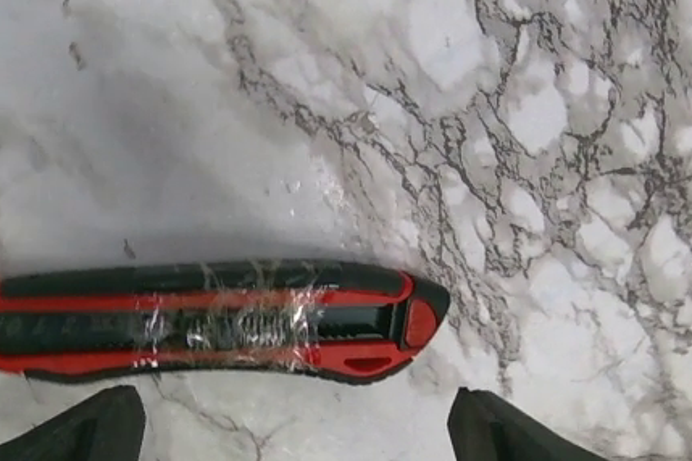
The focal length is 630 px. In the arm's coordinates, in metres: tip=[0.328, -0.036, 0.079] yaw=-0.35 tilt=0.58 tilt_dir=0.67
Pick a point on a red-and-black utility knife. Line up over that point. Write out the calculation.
Red-and-black utility knife: at (347, 323)
Spot straight below the gripper: (253, 330)
Gap right in the picture ≈ 0.029 m
Gap up in the picture ≈ -0.002 m
Picture right, in the arm's axes = (cos(yaw), sin(yaw)) = (cos(-0.35), sin(-0.35)) = (0.939, -0.343)
Picture up, in the arm's axes = (-sin(yaw), cos(yaw)) = (0.343, 0.939)
Move = gap right * picture right + gap up * picture up = 0.029 * (0.939, -0.343) + (-0.002) * (0.343, 0.939) = (0.027, -0.012) m
Target = tip + move = (0.328, -0.036) + (0.027, -0.012) = (0.355, -0.048) m
Distance to move = sqrt(0.027^2 + (-0.012)^2) = 0.030 m
Lined up before the move (within 0.02 m)? 0.030 >= 0.02, so no
